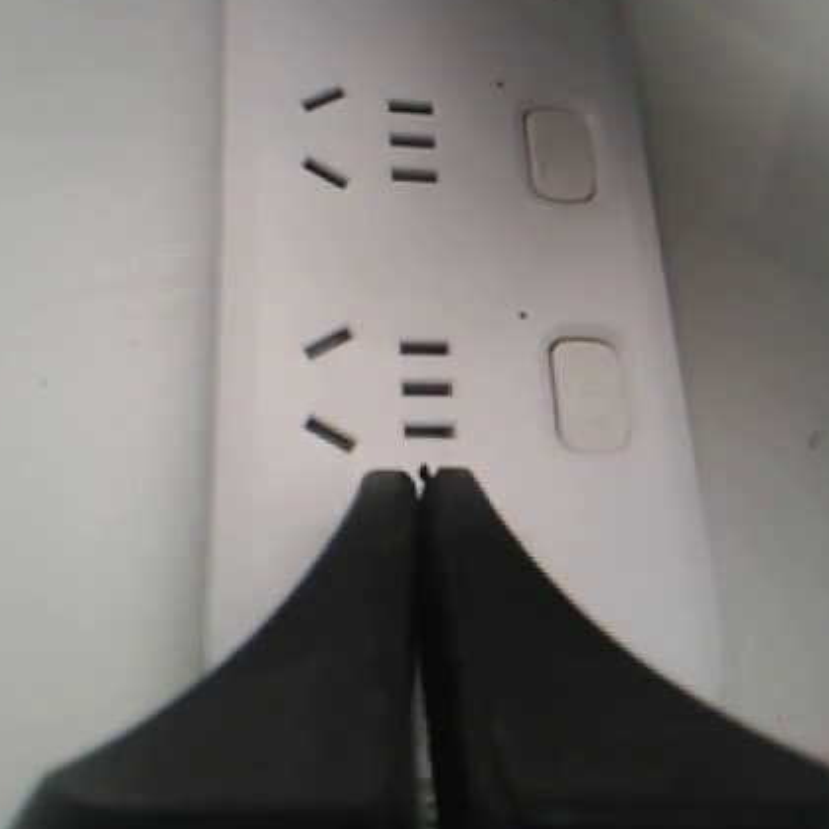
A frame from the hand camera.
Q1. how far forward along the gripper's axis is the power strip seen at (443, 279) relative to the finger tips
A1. roughly 1.3 in

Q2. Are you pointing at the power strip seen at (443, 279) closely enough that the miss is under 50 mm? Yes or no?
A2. yes

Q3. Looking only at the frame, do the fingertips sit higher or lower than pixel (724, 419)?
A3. lower

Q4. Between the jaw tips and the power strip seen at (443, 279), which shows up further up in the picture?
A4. the power strip seen at (443, 279)

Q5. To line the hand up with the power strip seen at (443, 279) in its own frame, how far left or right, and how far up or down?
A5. right: 0.1 in / up: 1.1 in

